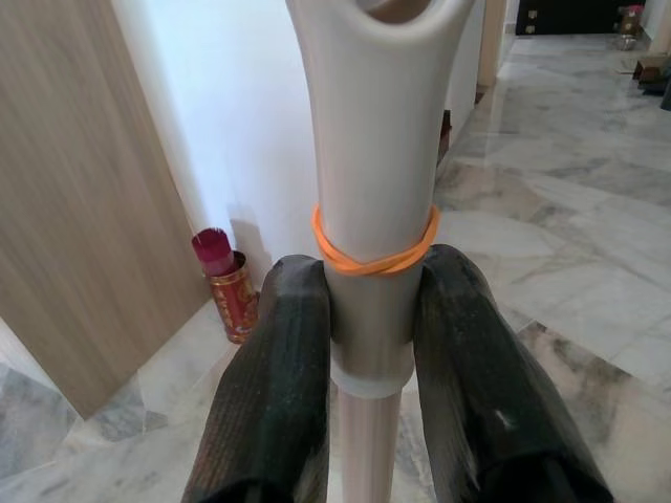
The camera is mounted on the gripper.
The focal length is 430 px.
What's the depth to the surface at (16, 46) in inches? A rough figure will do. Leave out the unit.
29
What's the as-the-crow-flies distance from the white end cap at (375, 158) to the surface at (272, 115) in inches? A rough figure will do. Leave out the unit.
32
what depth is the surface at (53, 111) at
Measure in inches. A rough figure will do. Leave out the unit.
31
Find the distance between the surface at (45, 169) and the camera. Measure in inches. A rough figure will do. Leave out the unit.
32
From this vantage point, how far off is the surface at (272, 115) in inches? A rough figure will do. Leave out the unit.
32
